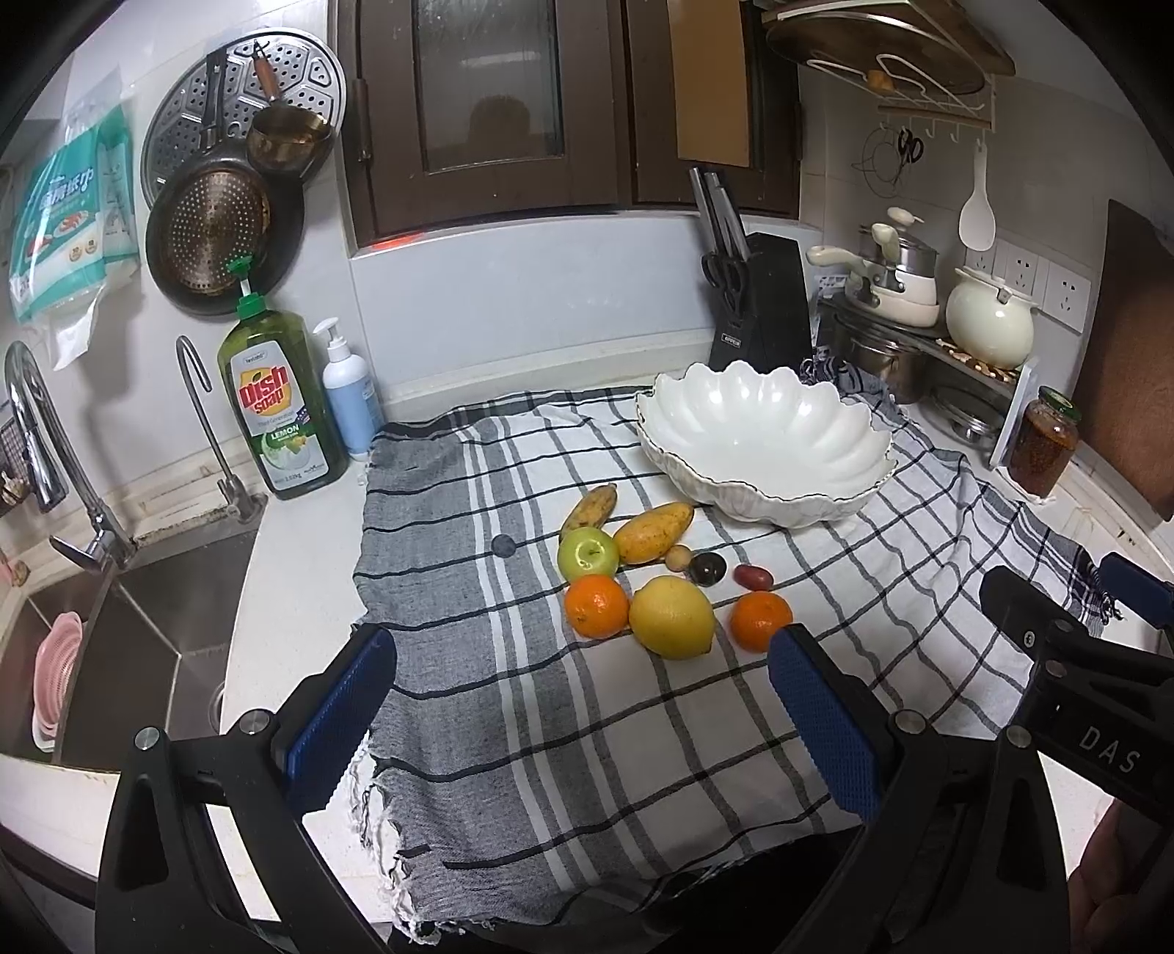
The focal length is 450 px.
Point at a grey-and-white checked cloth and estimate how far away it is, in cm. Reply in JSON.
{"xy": [588, 771], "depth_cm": 24.6}
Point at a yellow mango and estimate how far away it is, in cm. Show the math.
Location: (654, 530)
Edges: (648, 510), (664, 555)
Span in pixels = √((664 - 648)² + (555 - 510)²) = 48 px
Physical span ≈ 4.0 cm
Depth = focal length · physical span / span in pixels = 450 · 4.0 / 48 = 37.5 cm
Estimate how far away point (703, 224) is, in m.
0.540
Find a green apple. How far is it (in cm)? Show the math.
Location: (588, 552)
Edges: (557, 557), (617, 548)
Span in pixels = √((617 - 557)² + (557 - 548)²) = 61 px
Physical span ≈ 4.7 cm
Depth = focal length · physical span / span in pixels = 450 · 4.7 / 61 = 34.7 cm
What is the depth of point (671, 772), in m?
0.241
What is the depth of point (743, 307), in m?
0.575
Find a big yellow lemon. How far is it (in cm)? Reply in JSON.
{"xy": [672, 617], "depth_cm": 28.4}
